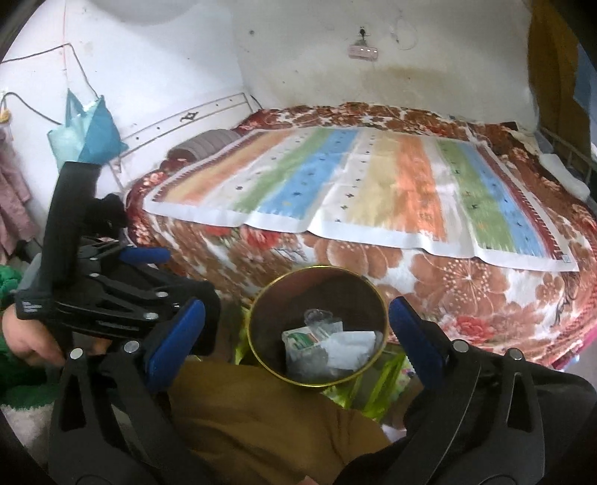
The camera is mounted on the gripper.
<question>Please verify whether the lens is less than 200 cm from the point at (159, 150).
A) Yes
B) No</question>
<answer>A</answer>
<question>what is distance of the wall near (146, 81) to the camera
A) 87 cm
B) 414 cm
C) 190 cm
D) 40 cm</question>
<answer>A</answer>
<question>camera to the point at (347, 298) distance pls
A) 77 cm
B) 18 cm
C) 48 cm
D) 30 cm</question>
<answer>C</answer>
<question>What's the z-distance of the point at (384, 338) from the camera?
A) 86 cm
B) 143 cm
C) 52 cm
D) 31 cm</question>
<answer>D</answer>
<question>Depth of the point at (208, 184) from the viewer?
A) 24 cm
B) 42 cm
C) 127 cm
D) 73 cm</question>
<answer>D</answer>
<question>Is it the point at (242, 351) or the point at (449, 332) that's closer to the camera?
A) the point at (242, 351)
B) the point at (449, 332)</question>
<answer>B</answer>
